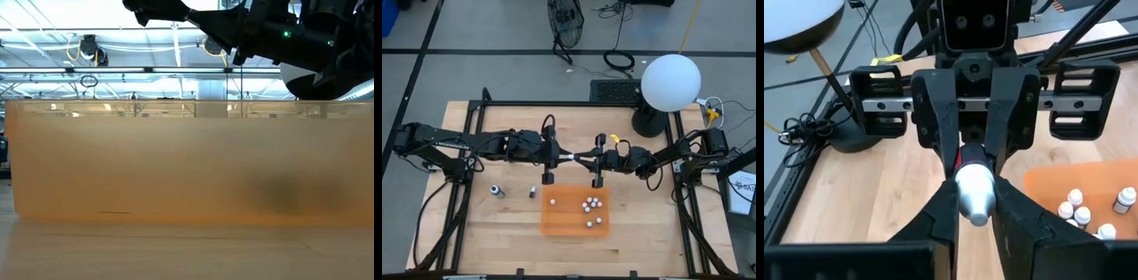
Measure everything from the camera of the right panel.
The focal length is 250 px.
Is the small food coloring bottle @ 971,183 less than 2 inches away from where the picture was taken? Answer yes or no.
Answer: no
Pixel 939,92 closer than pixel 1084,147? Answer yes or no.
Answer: yes
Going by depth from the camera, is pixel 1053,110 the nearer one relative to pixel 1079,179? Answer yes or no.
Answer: yes
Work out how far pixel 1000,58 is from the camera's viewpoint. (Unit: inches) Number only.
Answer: 7.6
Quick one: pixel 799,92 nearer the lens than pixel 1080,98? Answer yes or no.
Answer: no
